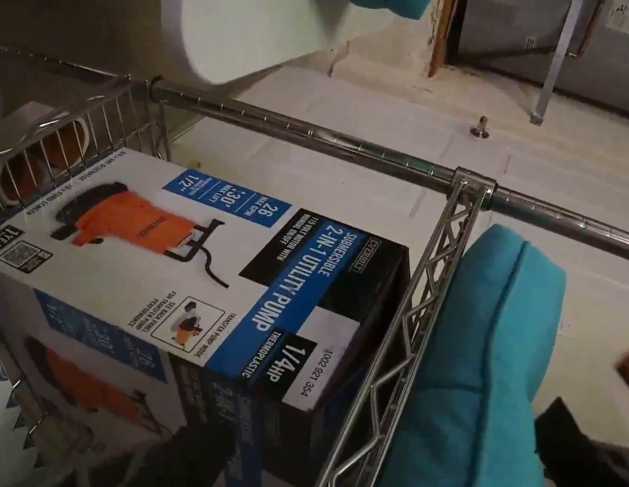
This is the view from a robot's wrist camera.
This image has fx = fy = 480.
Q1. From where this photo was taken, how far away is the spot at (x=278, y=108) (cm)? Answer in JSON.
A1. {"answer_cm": 171.0}

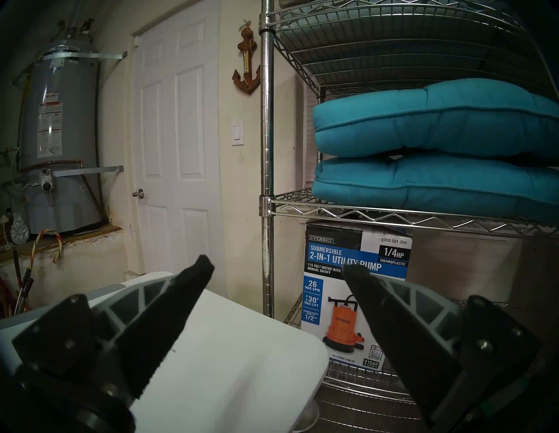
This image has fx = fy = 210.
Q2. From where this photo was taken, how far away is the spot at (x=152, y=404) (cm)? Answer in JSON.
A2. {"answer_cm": 19.1}

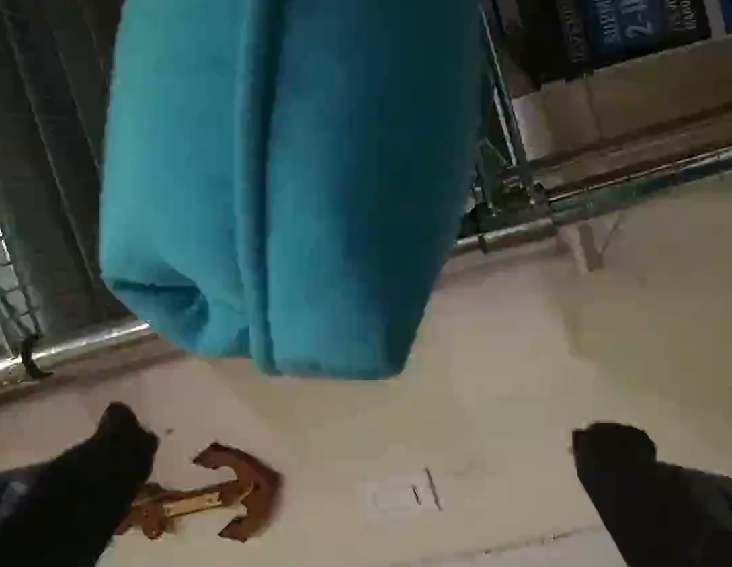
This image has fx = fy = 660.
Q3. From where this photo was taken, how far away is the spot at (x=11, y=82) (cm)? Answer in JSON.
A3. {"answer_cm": 53.8}

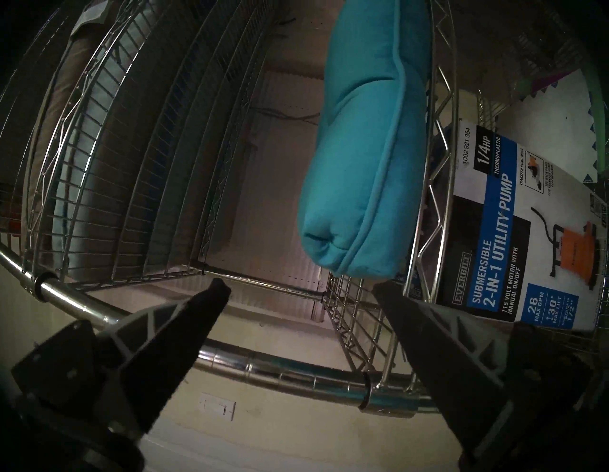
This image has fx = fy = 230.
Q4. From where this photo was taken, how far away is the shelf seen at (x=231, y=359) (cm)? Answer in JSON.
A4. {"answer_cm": 16.6}

